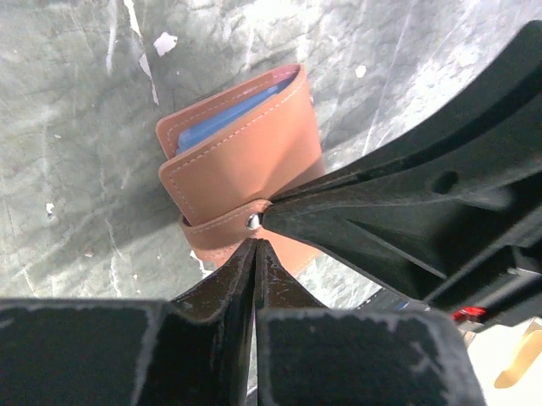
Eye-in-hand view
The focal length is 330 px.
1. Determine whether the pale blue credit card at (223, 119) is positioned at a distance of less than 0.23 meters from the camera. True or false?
True.
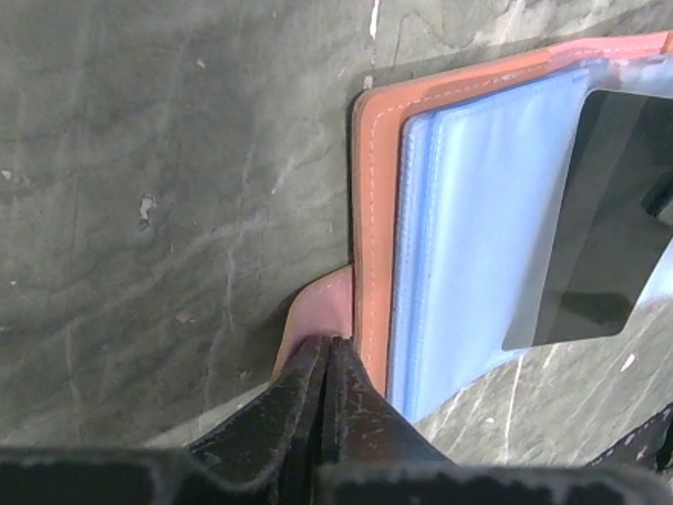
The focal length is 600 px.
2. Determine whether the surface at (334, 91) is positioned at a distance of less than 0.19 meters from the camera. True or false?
True.
